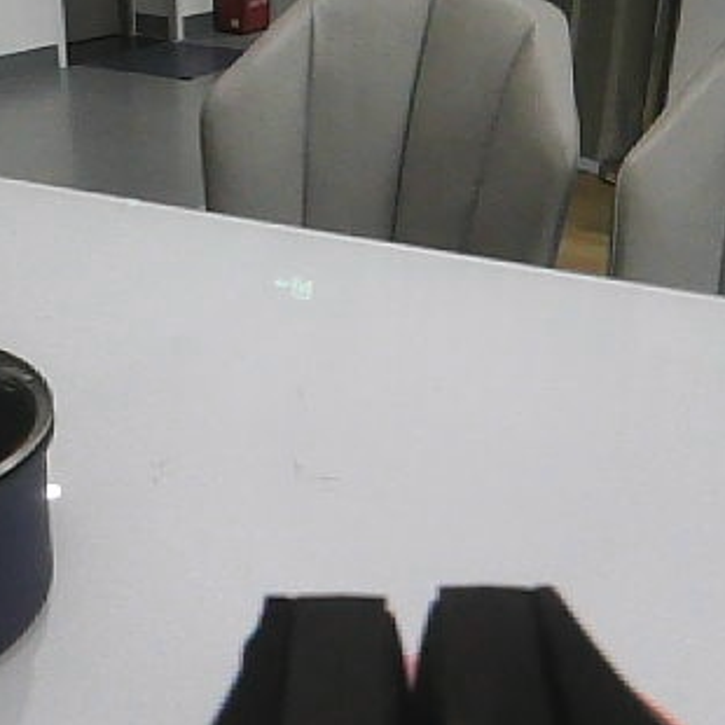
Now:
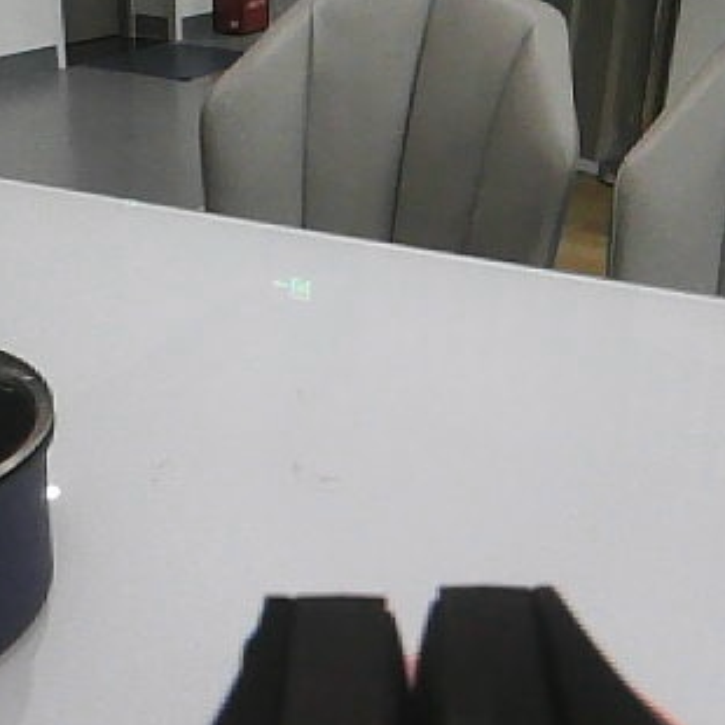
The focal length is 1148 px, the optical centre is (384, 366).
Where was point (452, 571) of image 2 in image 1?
[452, 572]
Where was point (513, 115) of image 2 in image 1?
[514, 114]
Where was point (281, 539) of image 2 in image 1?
[282, 538]
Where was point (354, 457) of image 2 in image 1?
[355, 456]
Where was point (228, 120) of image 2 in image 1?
[228, 119]
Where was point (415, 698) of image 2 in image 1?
on the gripper
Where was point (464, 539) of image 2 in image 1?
[465, 538]
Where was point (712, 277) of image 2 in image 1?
[714, 276]
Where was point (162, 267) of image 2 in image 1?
[163, 266]
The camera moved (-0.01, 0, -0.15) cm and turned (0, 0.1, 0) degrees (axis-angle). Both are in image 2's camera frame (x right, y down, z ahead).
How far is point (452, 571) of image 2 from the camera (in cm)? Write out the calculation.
In image 1: (452, 572)
Lens distortion: small
Without the rotation = (452, 572) rotated by (0, -0.1, 0) degrees = (450, 572)
Disparity in x = 450 − 452 = -2 px, too small to triangulate
Estimated depth ≈ 55.3 cm
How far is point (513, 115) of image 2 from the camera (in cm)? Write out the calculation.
In image 1: (514, 114)
Lens distortion: small
Without the rotation = (514, 114) rotated by (0, -0.1, 0) degrees = (512, 114)
Disparity in x = 512 − 513 = -1 px, too small to triangulate
Estimated depth ≈ 135.3 cm
